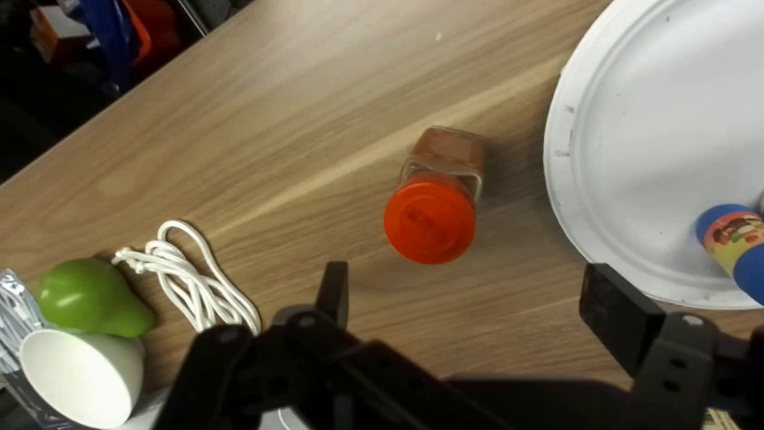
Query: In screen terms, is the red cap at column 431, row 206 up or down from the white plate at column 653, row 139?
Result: Down.
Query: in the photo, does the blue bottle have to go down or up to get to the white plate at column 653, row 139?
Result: Up.
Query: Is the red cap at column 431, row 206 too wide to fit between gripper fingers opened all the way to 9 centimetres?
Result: No.
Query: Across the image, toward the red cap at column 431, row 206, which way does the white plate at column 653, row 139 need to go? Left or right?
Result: Left.
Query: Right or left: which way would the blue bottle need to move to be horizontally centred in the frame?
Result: Left.
